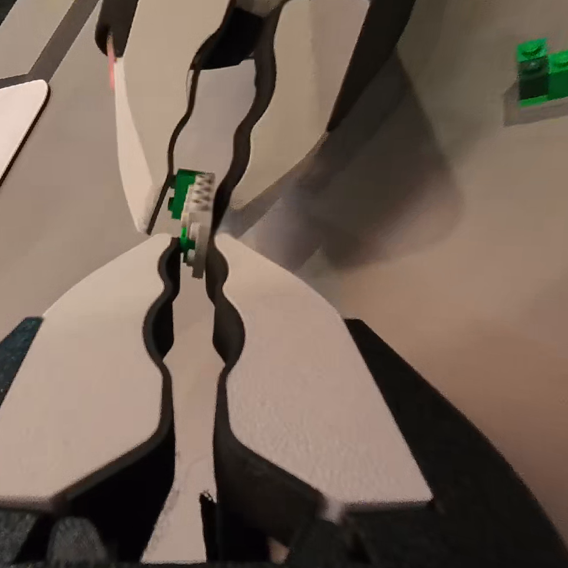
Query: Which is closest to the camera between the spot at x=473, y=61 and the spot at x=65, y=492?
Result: The spot at x=65, y=492
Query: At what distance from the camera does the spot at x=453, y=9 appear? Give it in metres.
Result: ~0.220 m
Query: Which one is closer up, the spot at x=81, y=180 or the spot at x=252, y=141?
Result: The spot at x=252, y=141
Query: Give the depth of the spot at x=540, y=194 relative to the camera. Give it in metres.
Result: ~0.171 m
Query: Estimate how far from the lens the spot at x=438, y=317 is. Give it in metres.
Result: ~0.165 m
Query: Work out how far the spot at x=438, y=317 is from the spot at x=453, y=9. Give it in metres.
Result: ~0.142 m
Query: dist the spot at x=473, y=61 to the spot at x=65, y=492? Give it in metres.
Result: ~0.211 m
